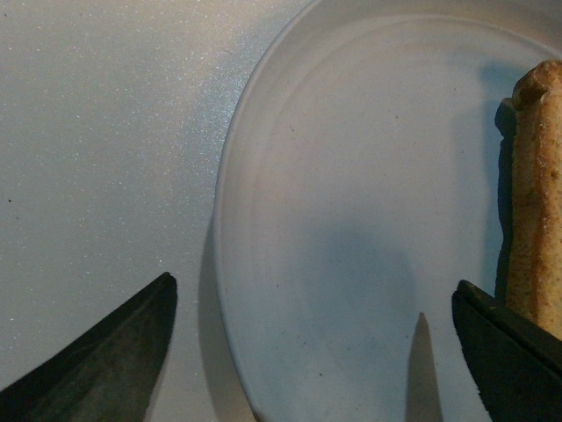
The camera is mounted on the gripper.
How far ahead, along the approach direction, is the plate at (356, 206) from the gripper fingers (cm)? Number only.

2.5

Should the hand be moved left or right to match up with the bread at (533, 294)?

right

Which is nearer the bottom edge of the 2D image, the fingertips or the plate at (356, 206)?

the fingertips

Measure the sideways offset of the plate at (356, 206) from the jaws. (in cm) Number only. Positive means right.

+1.7

